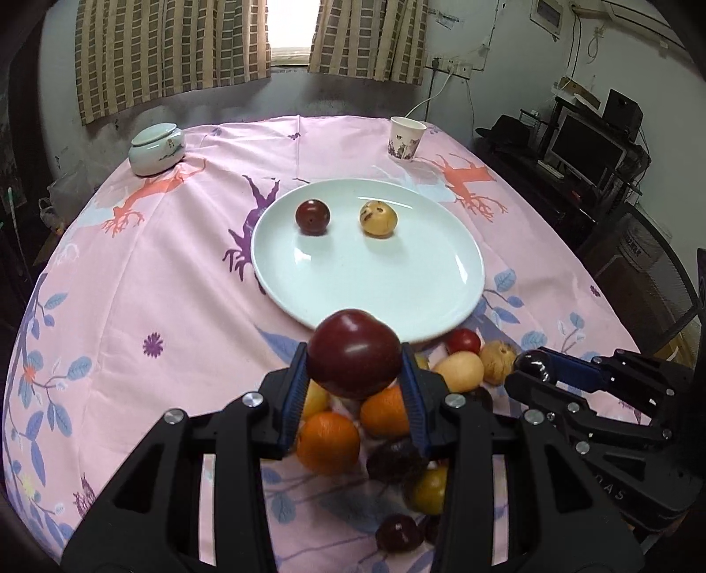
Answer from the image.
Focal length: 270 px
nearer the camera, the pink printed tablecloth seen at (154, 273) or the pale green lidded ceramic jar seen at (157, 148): The pink printed tablecloth
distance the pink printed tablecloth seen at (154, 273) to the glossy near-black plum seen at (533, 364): 37 cm
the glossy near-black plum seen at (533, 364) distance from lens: 13 cm
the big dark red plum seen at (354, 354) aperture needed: 4 cm
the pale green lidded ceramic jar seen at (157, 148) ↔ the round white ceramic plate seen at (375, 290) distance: 50 cm
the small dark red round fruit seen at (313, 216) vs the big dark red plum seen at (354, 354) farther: The small dark red round fruit
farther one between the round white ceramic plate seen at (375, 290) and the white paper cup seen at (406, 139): The white paper cup
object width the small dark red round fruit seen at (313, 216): 4 cm
